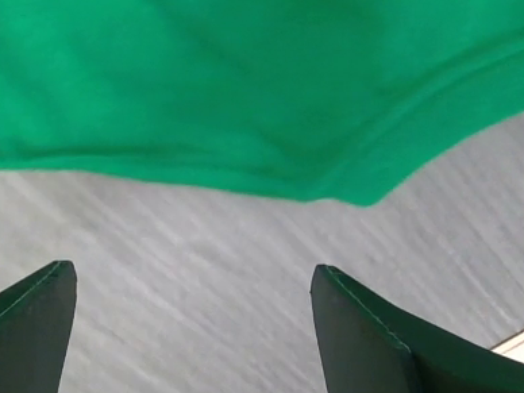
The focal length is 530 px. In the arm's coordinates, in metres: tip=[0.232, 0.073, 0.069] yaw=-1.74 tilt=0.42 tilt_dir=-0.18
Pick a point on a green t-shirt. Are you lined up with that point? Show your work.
Green t-shirt: at (296, 42)
Where the gripper would land: (192, 192)
Offset right in the picture ≈ 0.034 m
Offset up in the picture ≈ 0.057 m
Picture right, in the arm's axes = (cos(yaw), sin(yaw)) = (cos(-1.74), sin(-1.74)) = (-0.168, -0.986)
Picture up, in the arm's axes = (-sin(yaw), cos(yaw)) = (0.986, -0.168)
Move = offset right × picture right + offset up × picture up = 0.034 × (-0.168, -0.986) + 0.057 × (0.986, -0.168) = (0.050, -0.043) m
Goal = tip + move = (0.232, 0.073) + (0.050, -0.043) = (0.282, 0.030) m
Distance to move = √(0.050² + (-0.043)²) = 0.066 m
Lined up (within 0.02 m)? 0.066 ≥ 0.02, so no
